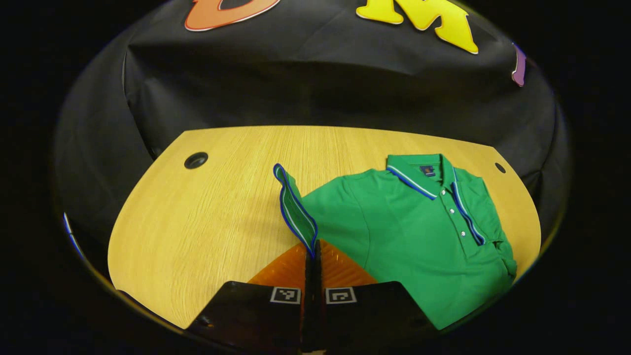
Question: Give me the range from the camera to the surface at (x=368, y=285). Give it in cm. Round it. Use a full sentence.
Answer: From where the picture was taken, the surface at (x=368, y=285) is about 5 centimeters away.

